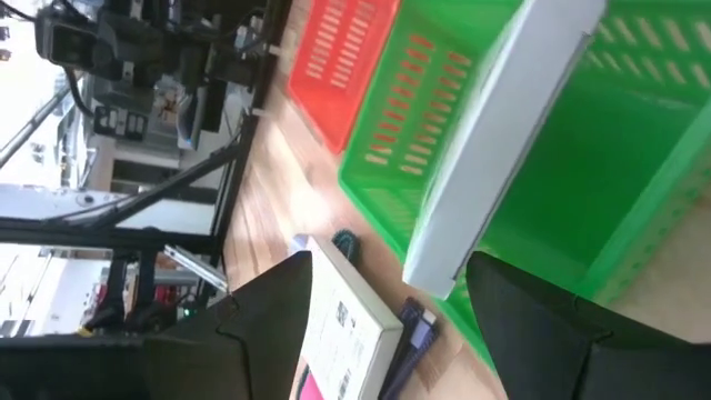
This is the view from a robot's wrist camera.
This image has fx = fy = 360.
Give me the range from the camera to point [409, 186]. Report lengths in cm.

I'd say 22.1 cm.

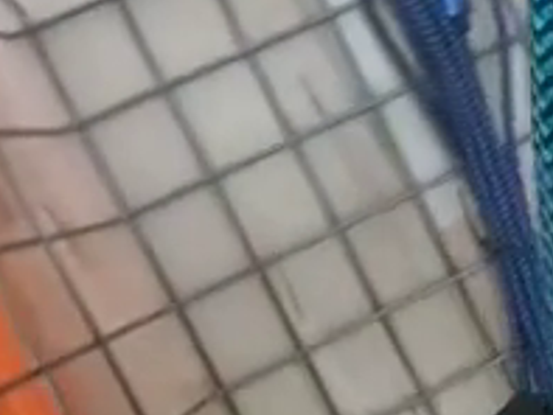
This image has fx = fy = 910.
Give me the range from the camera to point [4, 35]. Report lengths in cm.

I'd say 27.1 cm.

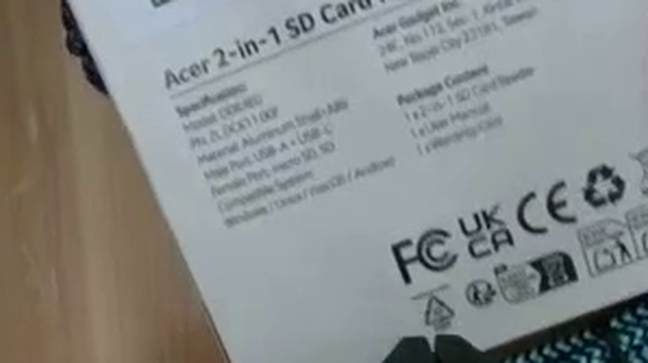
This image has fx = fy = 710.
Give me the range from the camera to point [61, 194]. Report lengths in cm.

I'd say 14.3 cm.

